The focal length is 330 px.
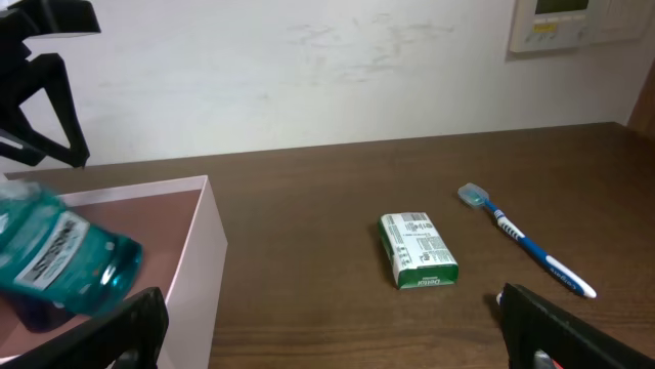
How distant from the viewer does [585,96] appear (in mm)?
610

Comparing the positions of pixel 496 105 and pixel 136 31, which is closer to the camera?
pixel 136 31

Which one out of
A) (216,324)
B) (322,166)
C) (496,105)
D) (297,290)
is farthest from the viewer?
(496,105)

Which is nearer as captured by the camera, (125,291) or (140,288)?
(125,291)

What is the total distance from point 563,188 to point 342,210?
0.300 m

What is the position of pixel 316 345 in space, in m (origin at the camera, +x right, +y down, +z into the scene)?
(-0.006, 0.132, 0.269)

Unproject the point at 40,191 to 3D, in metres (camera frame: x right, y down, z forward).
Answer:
(-0.225, 0.006, 0.260)

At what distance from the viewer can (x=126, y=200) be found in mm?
340

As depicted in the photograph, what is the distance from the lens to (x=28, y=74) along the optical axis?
0.214 metres

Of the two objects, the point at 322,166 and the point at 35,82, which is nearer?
the point at 35,82

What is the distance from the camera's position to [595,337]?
0.210 feet

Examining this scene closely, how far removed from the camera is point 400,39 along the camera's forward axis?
549 mm

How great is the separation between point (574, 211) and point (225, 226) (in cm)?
43.1

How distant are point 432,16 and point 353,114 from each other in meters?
0.202

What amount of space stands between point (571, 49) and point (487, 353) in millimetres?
566

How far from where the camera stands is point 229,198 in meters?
0.487

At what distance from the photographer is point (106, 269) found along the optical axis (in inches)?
11.69

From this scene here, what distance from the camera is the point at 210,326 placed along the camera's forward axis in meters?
0.286

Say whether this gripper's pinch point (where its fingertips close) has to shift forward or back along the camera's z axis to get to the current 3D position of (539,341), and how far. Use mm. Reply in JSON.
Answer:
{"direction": "back", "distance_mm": 19}

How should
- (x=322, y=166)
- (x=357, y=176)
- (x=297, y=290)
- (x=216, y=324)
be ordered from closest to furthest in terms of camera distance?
(x=216, y=324) < (x=297, y=290) < (x=357, y=176) < (x=322, y=166)

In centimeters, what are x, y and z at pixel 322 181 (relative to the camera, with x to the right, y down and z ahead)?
(-0.3, -0.2, 50.9)

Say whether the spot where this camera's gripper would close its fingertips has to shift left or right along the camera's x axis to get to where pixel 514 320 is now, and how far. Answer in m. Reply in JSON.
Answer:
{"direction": "right", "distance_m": 0.050}

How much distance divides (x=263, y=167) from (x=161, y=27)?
27.4cm

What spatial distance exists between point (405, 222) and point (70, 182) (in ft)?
1.885

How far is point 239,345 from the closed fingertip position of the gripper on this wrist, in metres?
0.217

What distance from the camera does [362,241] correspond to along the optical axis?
380 millimetres

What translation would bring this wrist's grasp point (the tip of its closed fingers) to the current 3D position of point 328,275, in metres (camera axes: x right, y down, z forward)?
(0.004, 0.058, 0.242)
